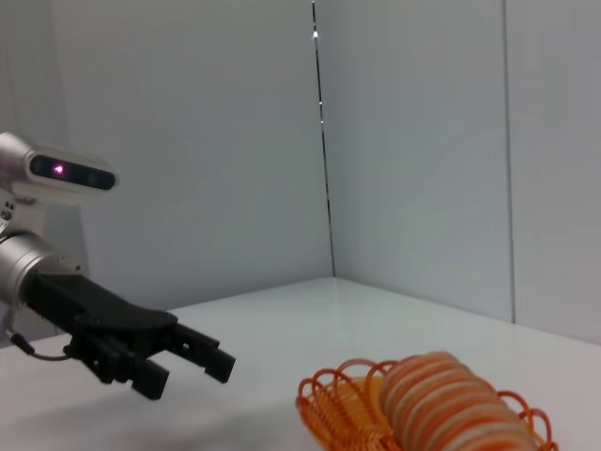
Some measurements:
[request] The point at (521, 55) and the point at (100, 321): distance in mm? Leave out the unit.
[reply] 487
[request] At what distance from the camera does the point at (25, 305) appear in mm? Leave out the unit.
[reply] 435
[request] Where along the depth axis is the point at (427, 104), counting from the camera in mm? Leave out the unit.
[reply] 745
